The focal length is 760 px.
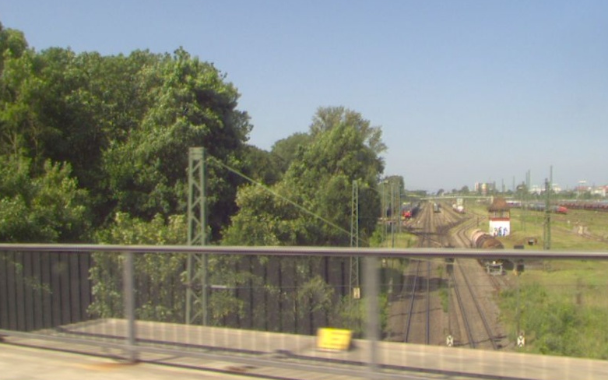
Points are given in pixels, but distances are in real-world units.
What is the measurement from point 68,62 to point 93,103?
448cm

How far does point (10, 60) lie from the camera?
2073 inches

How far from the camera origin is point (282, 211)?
45.4 metres

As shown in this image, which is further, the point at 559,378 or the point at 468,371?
the point at 468,371

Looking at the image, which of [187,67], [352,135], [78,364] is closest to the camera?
[78,364]

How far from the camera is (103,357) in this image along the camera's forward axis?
6922 mm

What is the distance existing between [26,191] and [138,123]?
99.2ft

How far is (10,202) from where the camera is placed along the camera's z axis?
39.2m

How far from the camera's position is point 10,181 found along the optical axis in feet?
132

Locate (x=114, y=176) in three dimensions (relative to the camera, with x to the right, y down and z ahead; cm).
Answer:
(-1464, -96, 5849)

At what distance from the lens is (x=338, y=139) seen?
2989 inches

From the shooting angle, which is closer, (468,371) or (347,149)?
(468,371)

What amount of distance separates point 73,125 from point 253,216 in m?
25.0

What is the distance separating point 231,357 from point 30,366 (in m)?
1.75

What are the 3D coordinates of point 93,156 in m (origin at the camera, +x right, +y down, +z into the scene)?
(-17.86, -2.69, 64.65)

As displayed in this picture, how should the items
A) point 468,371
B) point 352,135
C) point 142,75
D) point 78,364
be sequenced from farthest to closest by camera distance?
point 352,135
point 142,75
point 468,371
point 78,364

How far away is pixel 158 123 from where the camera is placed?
202ft

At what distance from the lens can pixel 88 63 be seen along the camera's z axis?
65261 millimetres

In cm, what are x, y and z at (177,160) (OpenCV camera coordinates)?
(-1031, -227, 6194)

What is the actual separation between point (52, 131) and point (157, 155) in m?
9.23

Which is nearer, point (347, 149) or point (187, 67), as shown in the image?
point (187, 67)

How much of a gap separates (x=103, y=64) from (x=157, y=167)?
35.6ft

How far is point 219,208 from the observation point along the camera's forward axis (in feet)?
221
